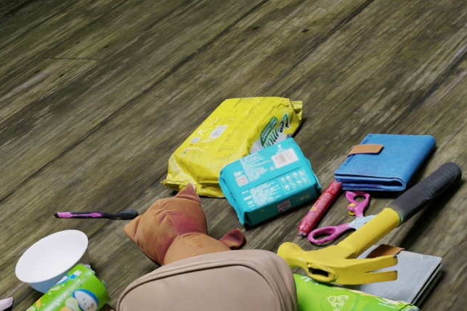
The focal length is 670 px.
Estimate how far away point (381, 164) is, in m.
0.936
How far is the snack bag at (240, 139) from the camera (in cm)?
113.2
